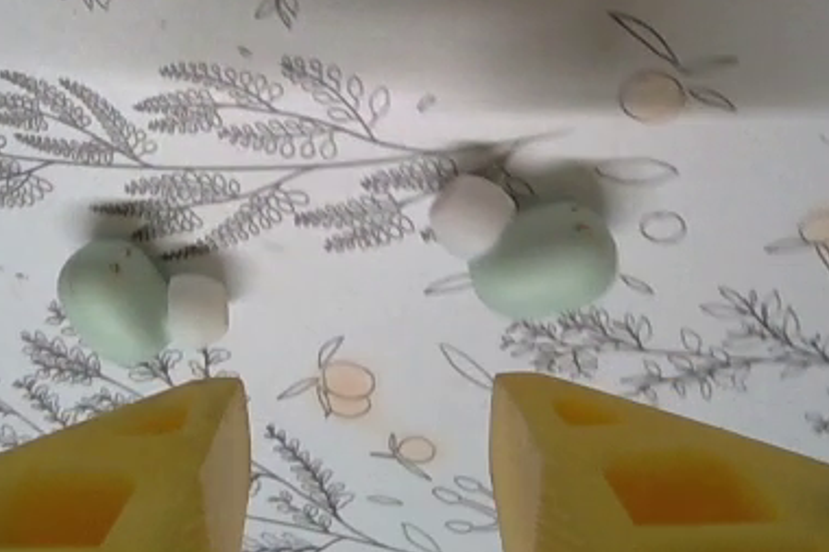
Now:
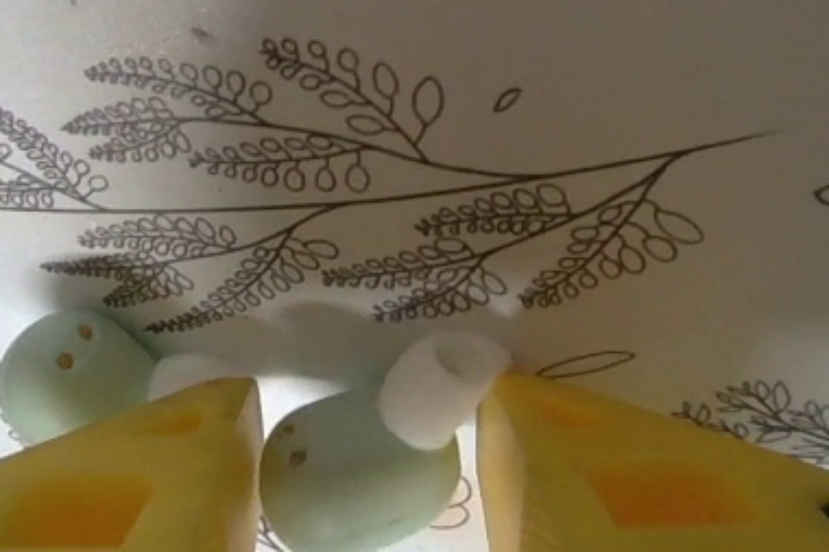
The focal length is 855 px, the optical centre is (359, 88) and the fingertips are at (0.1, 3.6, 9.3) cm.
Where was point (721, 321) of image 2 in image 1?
[542, 251]
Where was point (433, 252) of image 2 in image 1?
[370, 201]
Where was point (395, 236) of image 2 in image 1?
[347, 189]
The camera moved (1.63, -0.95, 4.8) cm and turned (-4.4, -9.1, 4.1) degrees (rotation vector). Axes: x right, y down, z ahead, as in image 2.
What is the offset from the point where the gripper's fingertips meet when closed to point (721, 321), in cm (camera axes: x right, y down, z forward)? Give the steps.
In image 1: (542, 251)
Lens distortion: small
With the camera's turn undone = (542, 251) rotated by (4.4, 9.1, -4.1) degrees = (697, 171)
Parallax in y = 171 - 321 = -150 px
Pixels from centre = 171 - 88 = 83 px
Depth = (focal length * move down - pixels from centre * move ahead) / parallax = (855 * (-0.95) - 83 * 4.8) / (-150) = (-812.25 - 398.4) / (-150) = -1210.65 / (-150) = 8.1 cm
Right of the camera = (x - centre x) * depth / focal length = (721 - 359) * 8.1 / 855 = 3.4 cm
Down from the camera = (y - centre y) * depth / focal length = (321 - 88) * 8.1 / 855 = 2.2 cm
Offset = (right, down, depth) - fingertips = (3.4, 2.2, 8.1) - (0.1, 3.6, 9.3) = (3.3, -1.4, -1.2) cm
Between the fingers? maybe
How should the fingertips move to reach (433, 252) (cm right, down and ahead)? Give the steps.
In image 1: (370, 201)
Lens distortion: small
With the camera's turn undone = (370, 201) rotated by (4.4, 9.1, -4.1) degrees = (512, 130)
Parallax in y = 130 - 252 = -122 px
Pixels from centre = 130 - 88 = 42 px
Depth = (focal length * move down - pixels from centre * move ahead) / parallax = (855 * (-0.95) - 42 * 4.8) / (-122) = (-812.25 - 201.6) / (-122) = -1013.85 / (-122) = 8.3 cm
Right of the camera = (x - centre x) * depth / focal length = (433 - 359) * 8.3 / 855 = 0.7 cm
Down from the camera = (y - centre y) * depth / focal length = (252 - 88) * 8.3 / 855 = 1.6 cm
Offset = (right, down, depth) - fingertips = (0.7, 1.6, 8.3) - (0.1, 3.6, 9.3) = (0.6, -2.0, -1.0) cm
Between the fingers? no
